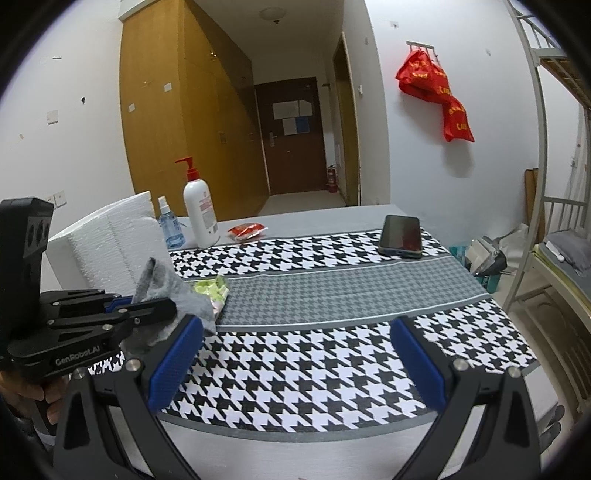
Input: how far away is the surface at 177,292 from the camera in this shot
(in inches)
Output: 6.9
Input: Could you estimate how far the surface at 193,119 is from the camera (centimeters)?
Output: 132.4
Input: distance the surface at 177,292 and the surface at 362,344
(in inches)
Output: 7.2
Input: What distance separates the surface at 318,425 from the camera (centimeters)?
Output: 13.9
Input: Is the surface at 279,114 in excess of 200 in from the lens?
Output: no
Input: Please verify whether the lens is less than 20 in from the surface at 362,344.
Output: yes
